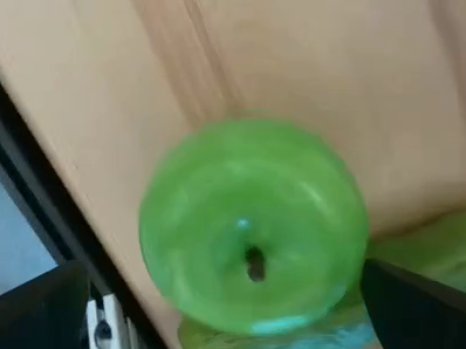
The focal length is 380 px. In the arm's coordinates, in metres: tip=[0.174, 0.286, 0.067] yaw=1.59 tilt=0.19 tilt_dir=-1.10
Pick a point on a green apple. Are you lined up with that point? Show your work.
Green apple: at (253, 228)
Spot straight below the gripper: (234, 241)
Offset right in the picture ~ 0.005 m
Offset up in the picture ~ 0.005 m
Picture right, in the arm's axes = (cos(yaw), sin(yaw)) = (cos(1.59), sin(1.59)) = (-0.019, 1.000)
Picture up, in the arm's axes = (-sin(yaw), cos(yaw)) = (-1.000, -0.019)
Move = offset right * picture right + offset up * picture up = 0.005 * (-0.019, 1.000) + 0.005 * (-1.000, -0.019) = (-0.005, 0.005) m
New position = tip + move = (0.174, 0.286) + (-0.005, 0.005) = (0.169, 0.291) m
Length of the move = sqrt((-0.005)**2 + 0.005**2) = 0.007 m
Lined up (within 0.02 m)? 0.007 < 0.02, so yes
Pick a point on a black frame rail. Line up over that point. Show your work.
Black frame rail: at (29, 189)
Spot straight below the gripper: (234, 241)
Offset right in the picture ~ -0.104 m
Offset up in the picture ~ -0.007 m, after correcting for the viewing angle (in raw pixels, the point is above the landing spot)
Picture right, in the arm's axes = (cos(yaw), sin(yaw)) = (cos(1.59), sin(1.59)) = (-0.019, 1.000)
Picture up, in the arm's axes = (-sin(yaw), cos(yaw)) = (-1.000, -0.019)
Move = offset right * picture right + offset up * picture up = -0.104 * (-0.019, 1.000) + (-0.007) * (-1.000, -0.019) = (0.009, -0.104) m
New position = tip + move = (0.174, 0.286) + (0.009, -0.104) = (0.183, 0.182) m
Length of the move = sqrt(0.009**2 + (-0.104)**2) = 0.104 m
Lined up before moving (within 0.02 m)? 0.104 >= 0.02, so no
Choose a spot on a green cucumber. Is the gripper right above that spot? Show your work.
Green cucumber: at (460, 253)
Spot straight below the gripper: (234, 241)
Offset right in the picture ~ 0.092 m
Offset up in the picture ~ -0.020 m
Picture right, in the arm's axes = (cos(yaw), sin(yaw)) = (cos(1.59), sin(1.59)) = (-0.019, 1.000)
Picture up, in the arm's axes = (-sin(yaw), cos(yaw)) = (-1.000, -0.019)
Move = offset right * picture right + offset up * picture up = 0.092 * (-0.019, 1.000) + (-0.020) * (-1.000, -0.019) = (0.018, 0.092) m
New position = tip + move = (0.174, 0.286) + (0.018, 0.092) = (0.192, 0.378) m
Length of the move = sqrt(0.018**2 + 0.092**2) = 0.094 m
Lined up (within 0.02 m)? 0.094 >= 0.02, so no
